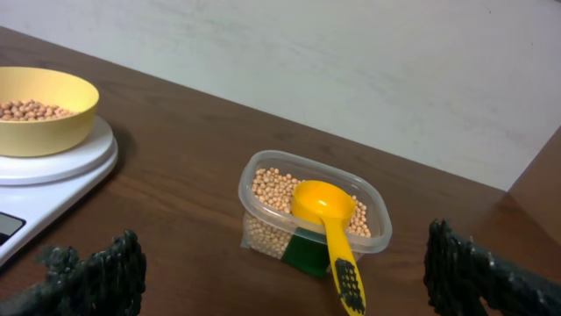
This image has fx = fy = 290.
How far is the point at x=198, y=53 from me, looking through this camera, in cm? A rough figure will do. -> 56 centimeters or so.
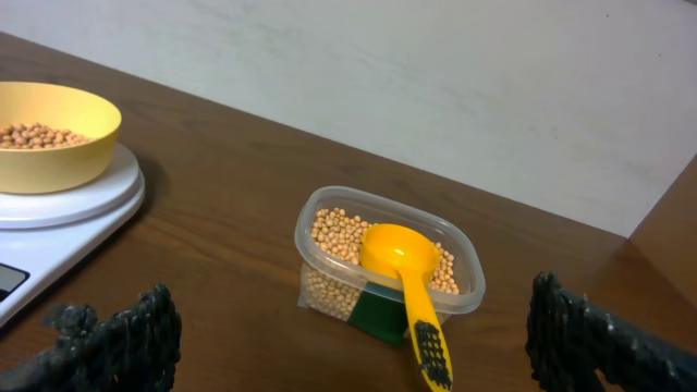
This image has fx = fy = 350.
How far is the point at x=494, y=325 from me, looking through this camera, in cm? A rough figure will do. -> 35 centimeters or so.
